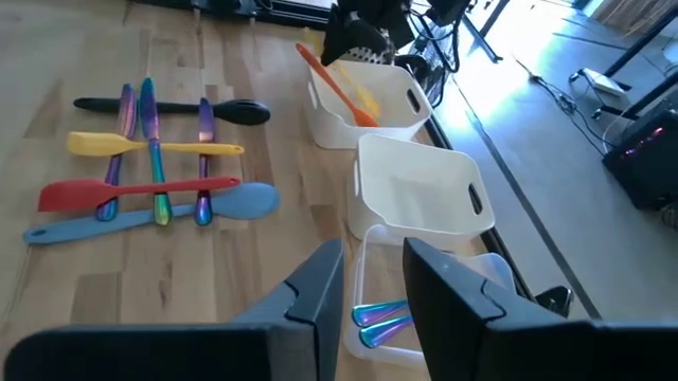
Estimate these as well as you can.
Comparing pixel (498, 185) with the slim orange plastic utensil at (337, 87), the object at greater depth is pixel (498, 185).
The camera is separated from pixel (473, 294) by 6.7 cm.
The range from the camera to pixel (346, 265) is 45.6 cm.
